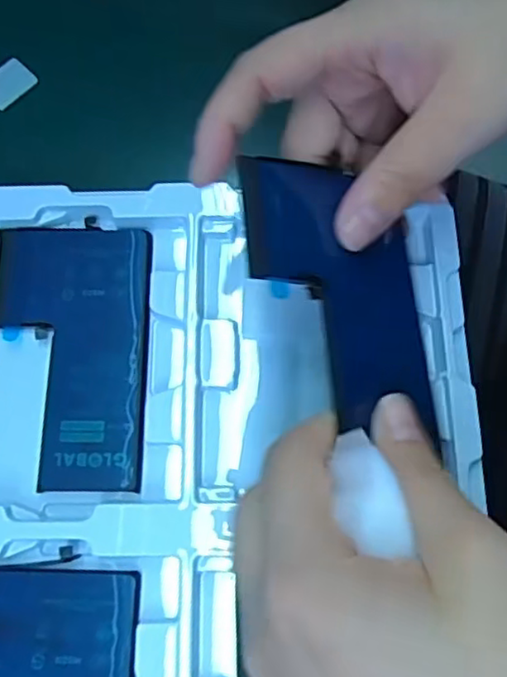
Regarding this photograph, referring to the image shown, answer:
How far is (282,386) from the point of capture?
0.264 meters

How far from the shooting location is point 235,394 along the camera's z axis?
0.265m

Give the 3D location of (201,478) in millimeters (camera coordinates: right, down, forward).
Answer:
(-20, 54, 252)

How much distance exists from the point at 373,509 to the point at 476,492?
0.271 feet

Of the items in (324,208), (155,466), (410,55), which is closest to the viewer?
(410,55)

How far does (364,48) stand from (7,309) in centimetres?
17.6

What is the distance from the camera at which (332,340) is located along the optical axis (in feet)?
0.706

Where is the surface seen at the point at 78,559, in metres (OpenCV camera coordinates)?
(-0.065, 0.082, 0.246)

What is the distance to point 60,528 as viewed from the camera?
24.2 cm

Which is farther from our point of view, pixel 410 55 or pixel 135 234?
pixel 135 234

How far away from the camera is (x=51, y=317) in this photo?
26.9 centimetres

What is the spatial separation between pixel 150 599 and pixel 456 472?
123 mm

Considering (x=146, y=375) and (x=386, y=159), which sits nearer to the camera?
(x=386, y=159)

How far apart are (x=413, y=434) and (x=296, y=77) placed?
12.1 cm

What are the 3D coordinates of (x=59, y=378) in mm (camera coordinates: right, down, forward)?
(-79, 16, 263)

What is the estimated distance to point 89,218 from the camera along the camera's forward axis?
11.04 inches

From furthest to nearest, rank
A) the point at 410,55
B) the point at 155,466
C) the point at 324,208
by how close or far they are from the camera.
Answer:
the point at 155,466, the point at 324,208, the point at 410,55

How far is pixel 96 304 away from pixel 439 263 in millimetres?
144

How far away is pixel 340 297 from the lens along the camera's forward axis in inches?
8.65

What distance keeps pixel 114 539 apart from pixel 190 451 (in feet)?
0.137

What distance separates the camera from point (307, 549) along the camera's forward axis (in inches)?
6.44

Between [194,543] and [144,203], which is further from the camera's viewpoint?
[144,203]

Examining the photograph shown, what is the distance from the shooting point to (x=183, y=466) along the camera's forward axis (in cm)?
25.2
